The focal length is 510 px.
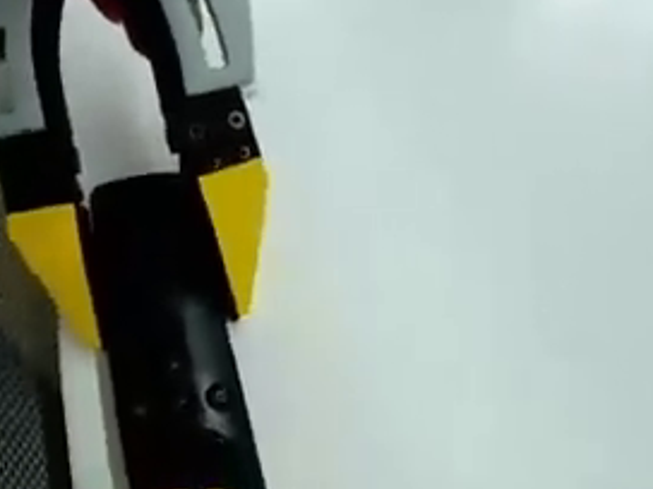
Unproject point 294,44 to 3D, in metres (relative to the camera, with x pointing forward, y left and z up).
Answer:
(0.243, 0.012, 0.101)

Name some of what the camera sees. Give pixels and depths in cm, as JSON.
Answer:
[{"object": "remote", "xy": [171, 353], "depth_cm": 13.7}]

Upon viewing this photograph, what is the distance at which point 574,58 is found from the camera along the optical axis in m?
0.284

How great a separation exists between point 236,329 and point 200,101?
0.073 meters

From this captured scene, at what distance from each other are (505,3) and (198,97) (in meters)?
0.265

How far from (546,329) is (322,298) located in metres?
0.088

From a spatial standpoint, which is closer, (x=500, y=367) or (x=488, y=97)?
(x=500, y=367)

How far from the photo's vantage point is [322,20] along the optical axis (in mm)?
259

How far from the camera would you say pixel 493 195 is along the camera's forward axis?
0.688 ft

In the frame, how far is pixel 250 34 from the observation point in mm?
136

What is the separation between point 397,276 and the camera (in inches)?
7.15

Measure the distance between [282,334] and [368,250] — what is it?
4.6cm

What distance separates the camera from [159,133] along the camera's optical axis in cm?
20.2

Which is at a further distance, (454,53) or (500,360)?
(454,53)

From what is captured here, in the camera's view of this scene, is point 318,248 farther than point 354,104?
No

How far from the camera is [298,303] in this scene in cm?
17.0

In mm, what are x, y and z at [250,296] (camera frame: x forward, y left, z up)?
(156, 23, -16)

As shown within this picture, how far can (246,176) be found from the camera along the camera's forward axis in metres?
0.144
